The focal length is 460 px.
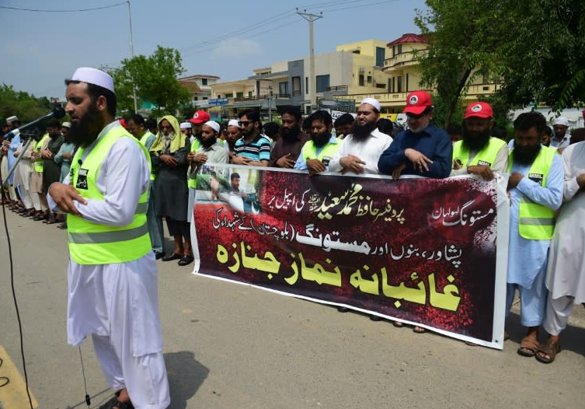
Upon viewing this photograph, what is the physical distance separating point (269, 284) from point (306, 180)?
1.22 metres

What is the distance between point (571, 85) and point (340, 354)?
5040 mm

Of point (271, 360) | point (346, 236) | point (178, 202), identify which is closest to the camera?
point (271, 360)

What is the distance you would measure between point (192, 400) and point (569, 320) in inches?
135

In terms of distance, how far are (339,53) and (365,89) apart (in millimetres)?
5260

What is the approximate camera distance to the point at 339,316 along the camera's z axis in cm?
429

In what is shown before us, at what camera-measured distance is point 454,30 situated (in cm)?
1302

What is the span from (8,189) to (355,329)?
11390mm

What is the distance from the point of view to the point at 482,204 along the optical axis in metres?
3.62

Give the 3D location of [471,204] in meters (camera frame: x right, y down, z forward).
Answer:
(1.43, 0.00, 3.67)

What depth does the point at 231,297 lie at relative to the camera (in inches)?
190

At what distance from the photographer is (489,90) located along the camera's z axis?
33703mm

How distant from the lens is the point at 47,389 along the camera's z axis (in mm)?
3179

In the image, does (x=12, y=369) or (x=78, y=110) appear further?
(x=12, y=369)

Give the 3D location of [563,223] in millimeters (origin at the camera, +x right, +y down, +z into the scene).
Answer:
(2051, 144, 3467)

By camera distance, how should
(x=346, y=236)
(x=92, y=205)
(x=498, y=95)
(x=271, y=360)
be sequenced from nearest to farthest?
(x=92, y=205) < (x=271, y=360) < (x=346, y=236) < (x=498, y=95)

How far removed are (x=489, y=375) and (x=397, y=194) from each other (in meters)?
1.60

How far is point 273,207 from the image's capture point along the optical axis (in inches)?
195

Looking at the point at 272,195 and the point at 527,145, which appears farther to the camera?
the point at 272,195

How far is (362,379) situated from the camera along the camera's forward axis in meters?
3.18

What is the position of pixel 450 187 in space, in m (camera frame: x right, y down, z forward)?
(1.30, -0.14, 3.77)

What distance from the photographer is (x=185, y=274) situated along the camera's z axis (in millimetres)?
5704

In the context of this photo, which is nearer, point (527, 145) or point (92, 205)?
point (92, 205)
